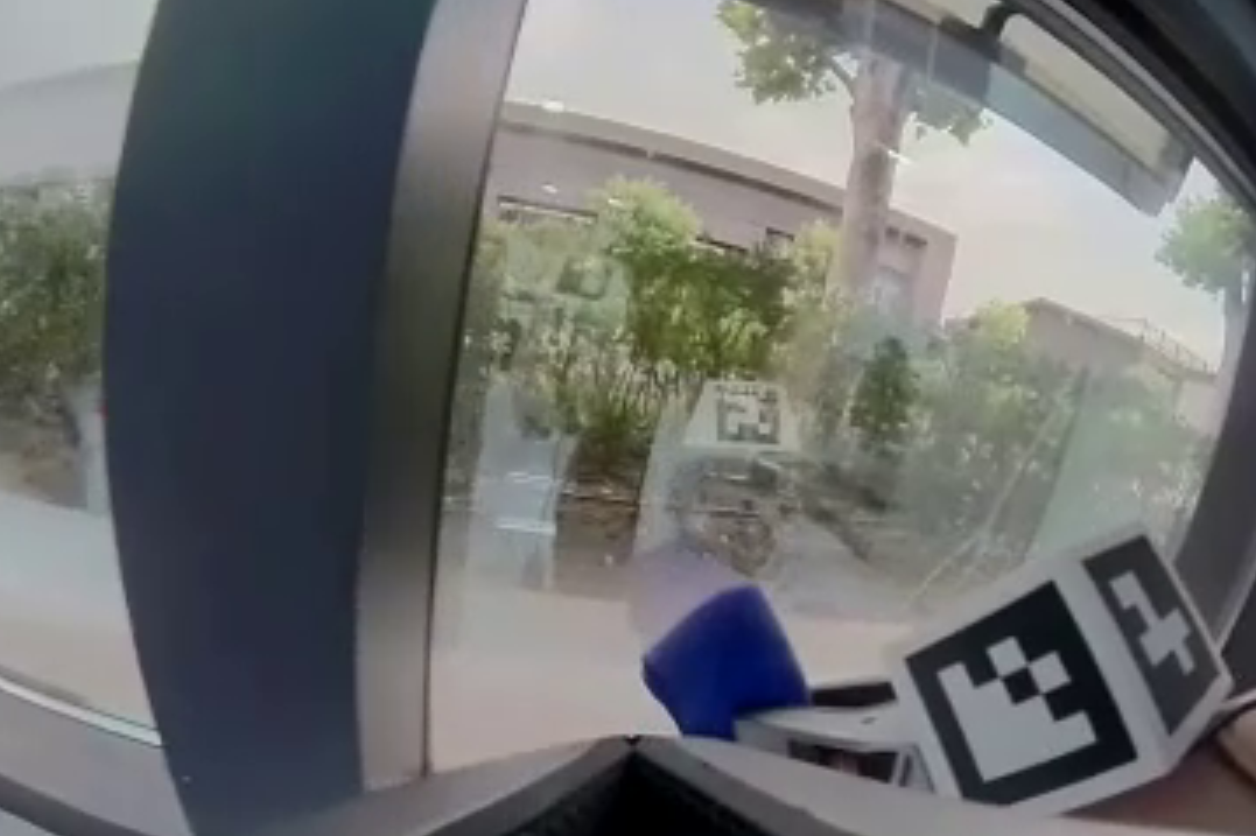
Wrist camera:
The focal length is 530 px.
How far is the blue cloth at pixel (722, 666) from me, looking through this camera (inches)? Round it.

10 in.

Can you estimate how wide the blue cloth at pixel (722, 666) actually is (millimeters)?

72 mm.

